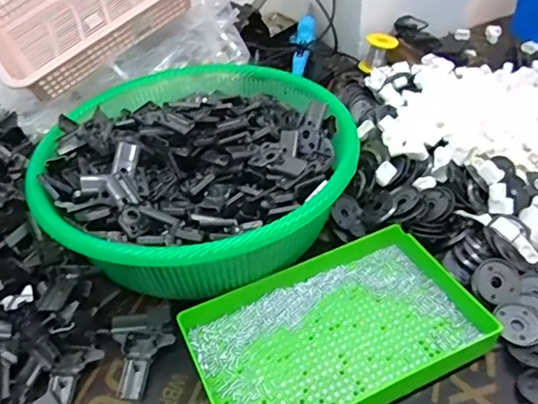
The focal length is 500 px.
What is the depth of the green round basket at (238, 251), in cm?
53.7
